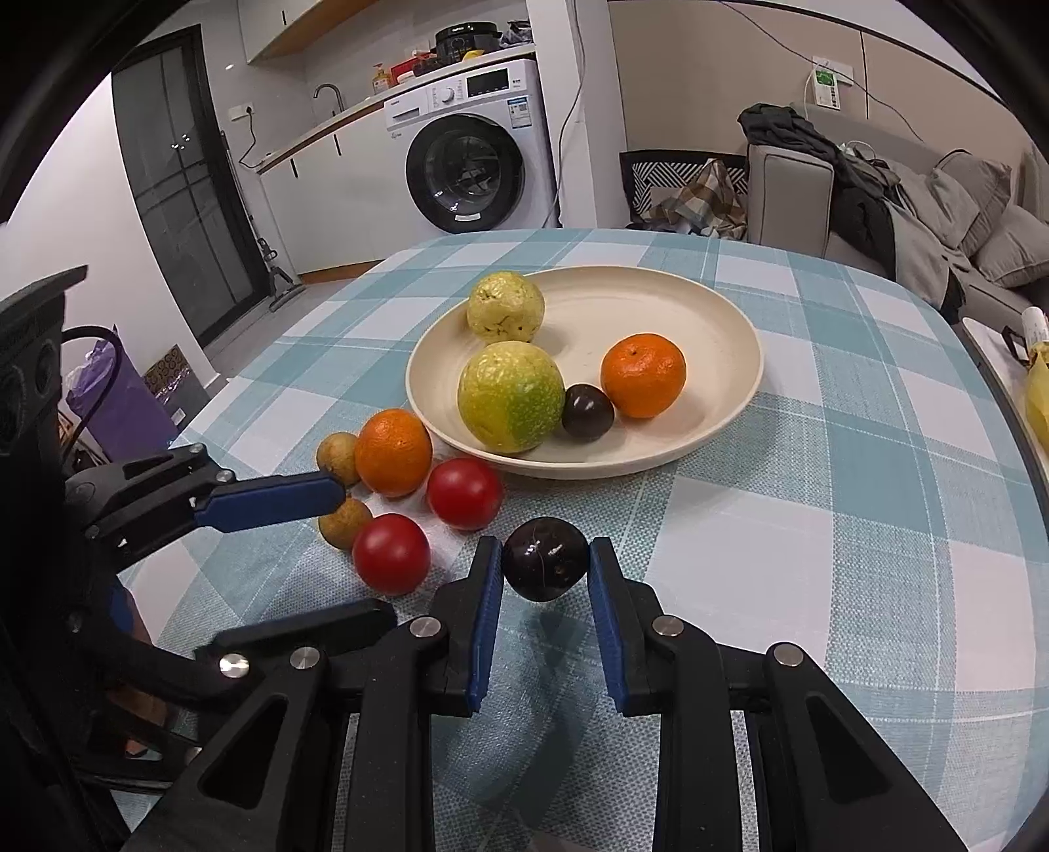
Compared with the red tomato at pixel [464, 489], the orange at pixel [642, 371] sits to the right in the photo.
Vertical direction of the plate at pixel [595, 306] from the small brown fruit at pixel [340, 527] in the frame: up
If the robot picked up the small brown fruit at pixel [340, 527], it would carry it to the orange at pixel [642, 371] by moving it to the right in the frame.
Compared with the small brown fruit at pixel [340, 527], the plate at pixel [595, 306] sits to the right in the photo.
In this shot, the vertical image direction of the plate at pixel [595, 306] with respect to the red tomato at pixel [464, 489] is up.
